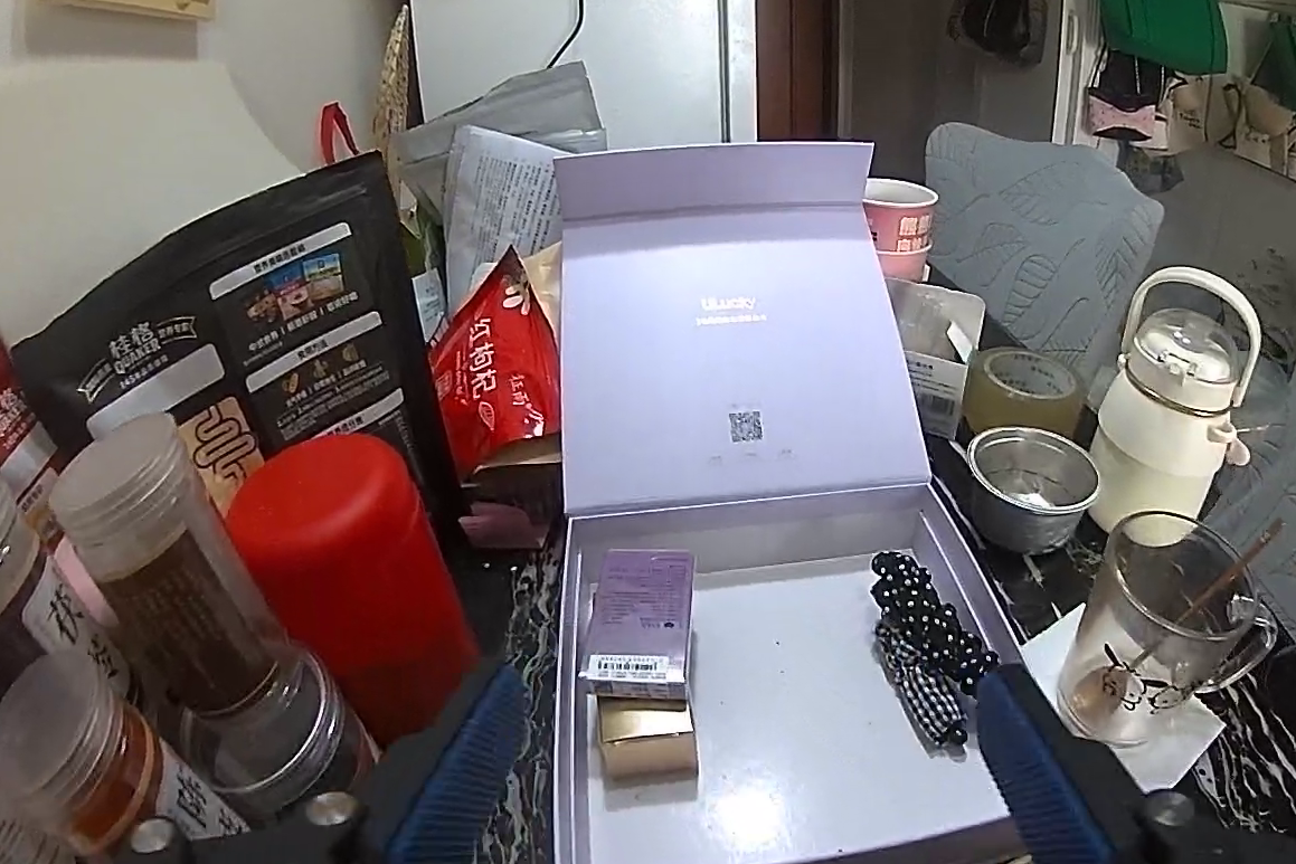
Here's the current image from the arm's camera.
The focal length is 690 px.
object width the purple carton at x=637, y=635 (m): 0.049
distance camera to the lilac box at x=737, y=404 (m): 0.417
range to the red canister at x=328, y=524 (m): 0.248
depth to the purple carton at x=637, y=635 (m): 0.321
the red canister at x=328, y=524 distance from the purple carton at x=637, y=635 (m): 0.153
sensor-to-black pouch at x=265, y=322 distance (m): 0.288
